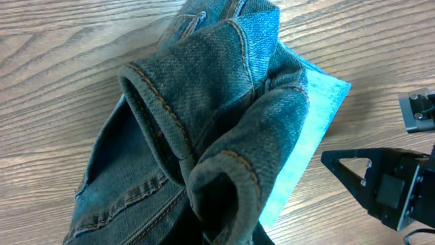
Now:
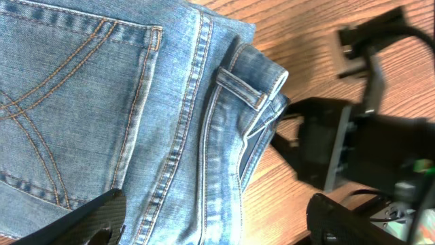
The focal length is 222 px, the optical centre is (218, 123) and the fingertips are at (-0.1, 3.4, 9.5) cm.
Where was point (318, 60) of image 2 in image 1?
[390, 110]
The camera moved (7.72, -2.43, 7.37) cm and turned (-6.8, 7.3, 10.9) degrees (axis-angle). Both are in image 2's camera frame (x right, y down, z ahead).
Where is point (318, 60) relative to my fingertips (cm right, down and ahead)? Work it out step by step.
Match in image 1: (390, 110)
Lens distortion: small, but there's too little parallax to triangulate reliably
Estimated depth ≈ 26.4 cm
Right of the camera ≈ 12.0 cm
Down from the camera ≈ -7.6 cm
Offset = (right, down, depth) − fingertips = (12.0, -7.6, 26.4) − (-0.1, 3.4, 9.5) = (12.1, -11.0, 16.9) cm
Would the fingertips close on that exact spot? no
